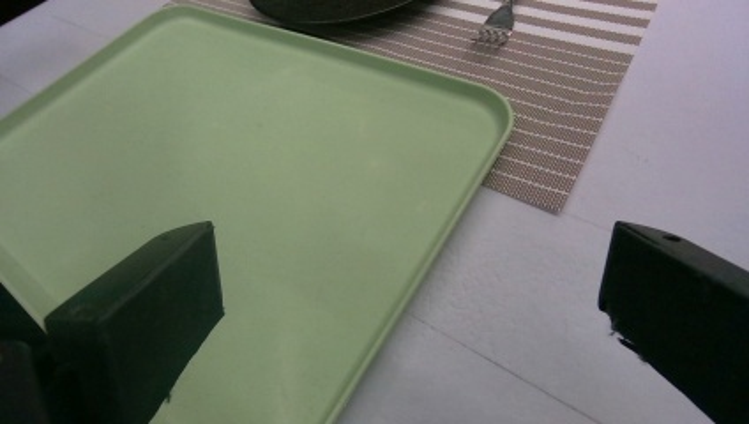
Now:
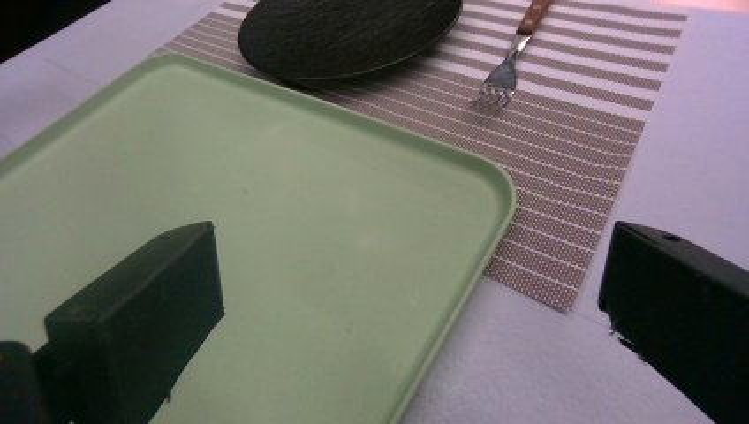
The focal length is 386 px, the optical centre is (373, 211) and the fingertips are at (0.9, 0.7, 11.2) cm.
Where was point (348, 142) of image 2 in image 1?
[356, 79]
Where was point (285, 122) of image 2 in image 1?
[295, 65]
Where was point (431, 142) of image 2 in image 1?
[434, 74]
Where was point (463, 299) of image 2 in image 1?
[465, 202]
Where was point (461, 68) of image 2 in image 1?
[462, 13]
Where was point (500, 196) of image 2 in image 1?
[499, 120]
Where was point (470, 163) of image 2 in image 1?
[471, 92]
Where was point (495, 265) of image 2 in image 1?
[494, 178]
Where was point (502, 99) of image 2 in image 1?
[500, 38]
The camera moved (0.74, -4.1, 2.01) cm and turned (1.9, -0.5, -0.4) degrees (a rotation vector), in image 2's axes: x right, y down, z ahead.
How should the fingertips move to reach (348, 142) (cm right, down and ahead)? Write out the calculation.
In image 1: (356, 79)
Lens distortion: small
Corrected for the turn = (356, 79) rotated by (-1.9, 0.5, 0.4) degrees = (360, 93)
Disparity in y = 93 - 142 = -49 px
Pixels from centre = 93 - 211 = -118 px
Depth = (focal length × move down - pixels from centre × move ahead) / disparity = (386 × (-4.1) - (-118) × 2.01) / (-49) = (-1582.6 - (-237.18)) / (-49) = -1345.42 / (-49) = 27.5 cm
Right of the camera = (x - centre x) × depth / focal length = (348 - 373) × 27.5 / 386 = -1.8 cm
Down from the camera = (y - centre y) × depth / focal length = (142 - 211) × 27.5 / 386 = -4.9 cm
From the fingertips = (right, down, depth) - fingertips = (-1.8, -4.9, 27.5) - (0.9, 0.7, 11.2) = (-2.7, -5.6, 16.3) cm
Between the fingers? no
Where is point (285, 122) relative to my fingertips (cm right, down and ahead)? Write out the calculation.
In image 1: (295, 65)
Lens distortion: small
Corrected for the turn = (295, 65) rotated by (-1.9, 0.5, 0.4) degrees = (300, 79)
Disparity in y = 79 - 122 = -43 px
Pixels from centre = 79 - 211 = -132 px
Depth = (focal length × move down - pixels from centre × move ahead) / disparity = (386 × (-4.1) - (-132) × 2.01) / (-43) = (-1582.6 - (-265.32)) / (-43) = -1317.28 / (-43) = 30.6 cm
Right of the camera = (x - centre x) × depth / focal length = (285 - 373) × 30.6 / 386 = -7.0 cm
Down from the camera = (y - centre y) × depth / focal length = (122 - 211) × 30.6 / 386 = -7.1 cm
From the fingertips = (right, down, depth) - fingertips = (-7.0, -7.1, 30.6) - (0.9, 0.7, 11.2) = (-7.9, -7.8, 19.4) cm
Between the fingers? no
